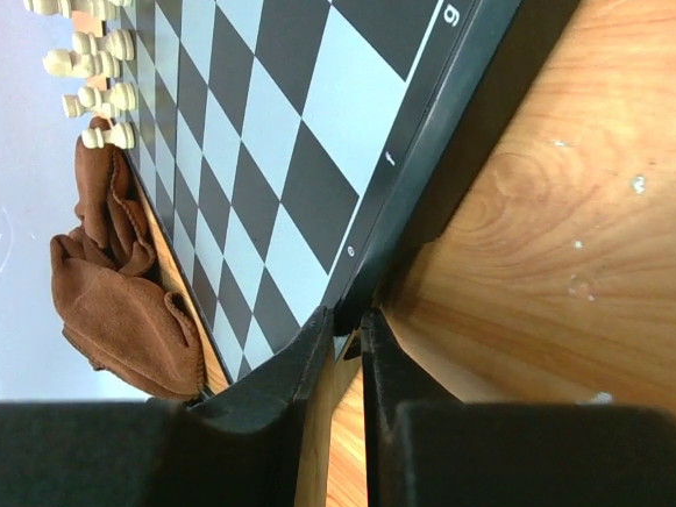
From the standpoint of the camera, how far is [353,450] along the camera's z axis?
0.195 meters

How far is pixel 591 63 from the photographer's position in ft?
0.272

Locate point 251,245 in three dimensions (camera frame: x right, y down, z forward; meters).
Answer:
(-0.035, -0.003, 0.212)

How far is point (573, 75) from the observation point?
86 mm

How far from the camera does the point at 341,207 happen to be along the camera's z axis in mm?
138

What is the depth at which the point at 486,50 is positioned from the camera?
0.289 ft

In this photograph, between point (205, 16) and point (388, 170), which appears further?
point (205, 16)

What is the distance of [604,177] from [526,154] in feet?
0.056

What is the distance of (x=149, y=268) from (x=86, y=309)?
0.056 metres

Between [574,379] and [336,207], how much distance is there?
75mm

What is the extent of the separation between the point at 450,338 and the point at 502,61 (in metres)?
0.071

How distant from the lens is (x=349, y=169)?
0.431 feet

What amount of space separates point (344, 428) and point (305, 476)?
0.114 metres

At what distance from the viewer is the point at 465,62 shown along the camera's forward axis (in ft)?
0.298

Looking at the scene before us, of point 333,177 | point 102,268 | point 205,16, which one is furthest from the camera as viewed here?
point 102,268

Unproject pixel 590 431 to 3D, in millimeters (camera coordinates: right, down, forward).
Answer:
(17, 12, 32)

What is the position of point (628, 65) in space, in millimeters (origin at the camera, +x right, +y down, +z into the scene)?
(47, -31, 78)

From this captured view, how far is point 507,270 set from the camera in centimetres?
10.9

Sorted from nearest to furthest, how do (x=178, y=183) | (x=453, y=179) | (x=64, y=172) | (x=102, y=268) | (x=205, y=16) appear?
(x=453, y=179) < (x=205, y=16) < (x=178, y=183) < (x=102, y=268) < (x=64, y=172)

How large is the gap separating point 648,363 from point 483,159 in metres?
0.052

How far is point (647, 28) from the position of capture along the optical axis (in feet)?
0.244

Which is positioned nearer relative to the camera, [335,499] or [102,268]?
[335,499]

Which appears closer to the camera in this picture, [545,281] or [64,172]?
[545,281]
